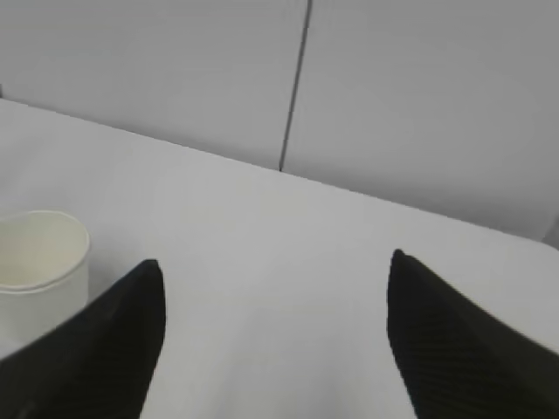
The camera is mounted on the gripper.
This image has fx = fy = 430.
planar gripper move to the cup at (40, 285) (millimeters; positive means right and down) = (-147, 92)
the cup at (40, 285) depth estimate (millimeters) = 273
